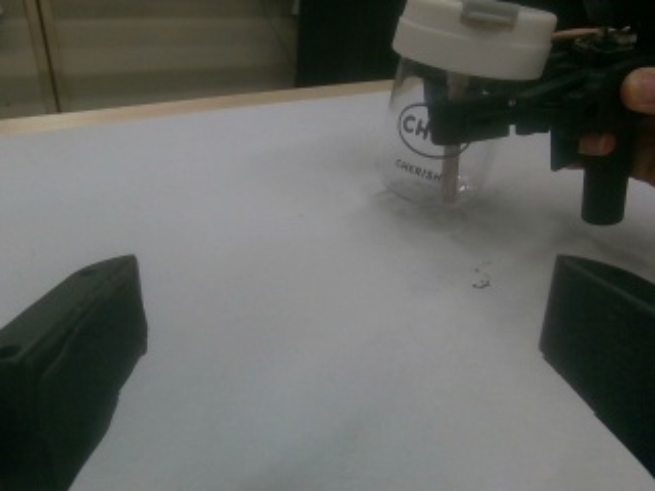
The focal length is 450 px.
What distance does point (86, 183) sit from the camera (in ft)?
0.92

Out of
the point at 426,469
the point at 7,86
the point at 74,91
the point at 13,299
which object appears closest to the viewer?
the point at 426,469

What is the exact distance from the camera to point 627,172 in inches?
10.57

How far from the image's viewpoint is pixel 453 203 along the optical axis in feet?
0.94

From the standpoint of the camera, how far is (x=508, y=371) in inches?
7.82

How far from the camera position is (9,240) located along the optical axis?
222 millimetres

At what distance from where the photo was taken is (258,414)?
0.16 meters

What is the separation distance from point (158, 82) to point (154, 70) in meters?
0.04

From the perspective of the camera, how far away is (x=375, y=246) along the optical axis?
0.871ft

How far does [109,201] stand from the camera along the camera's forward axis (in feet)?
0.87

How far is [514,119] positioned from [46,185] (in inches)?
11.00

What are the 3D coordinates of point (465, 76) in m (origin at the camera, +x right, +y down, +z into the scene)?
(0.071, -0.087, 0.235)

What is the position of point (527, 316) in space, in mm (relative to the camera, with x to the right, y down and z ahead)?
(101, 36, 232)

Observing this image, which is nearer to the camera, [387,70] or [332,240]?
[332,240]

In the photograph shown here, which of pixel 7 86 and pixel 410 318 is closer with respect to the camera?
pixel 410 318

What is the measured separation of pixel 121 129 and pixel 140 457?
0.962ft

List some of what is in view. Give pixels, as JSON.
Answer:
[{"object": "clear jar", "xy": [437, 154]}]

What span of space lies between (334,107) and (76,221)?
1.034 ft
